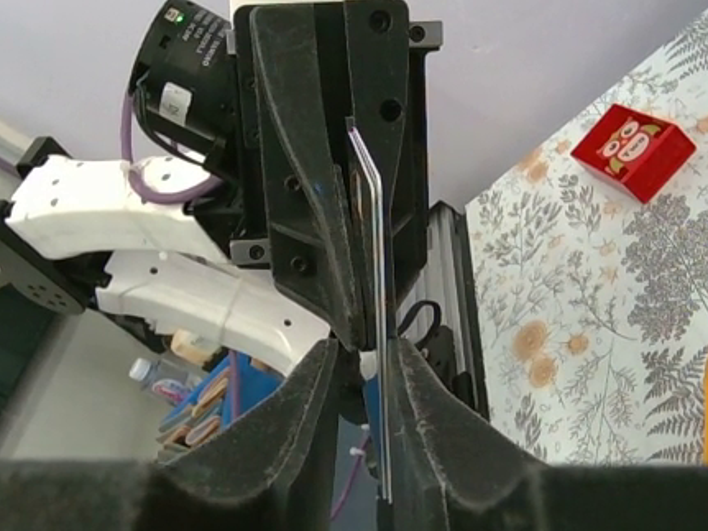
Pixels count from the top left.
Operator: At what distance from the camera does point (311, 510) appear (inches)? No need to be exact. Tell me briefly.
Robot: Estimated at 3 inches.
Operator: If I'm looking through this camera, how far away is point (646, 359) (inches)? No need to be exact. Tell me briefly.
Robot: About 19 inches from the camera.
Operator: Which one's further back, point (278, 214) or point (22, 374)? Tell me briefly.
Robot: Looks like point (22, 374).
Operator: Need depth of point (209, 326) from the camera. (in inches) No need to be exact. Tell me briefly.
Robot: Around 21 inches.
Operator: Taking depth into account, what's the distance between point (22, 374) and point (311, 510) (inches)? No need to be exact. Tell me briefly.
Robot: About 104 inches, straight-line.
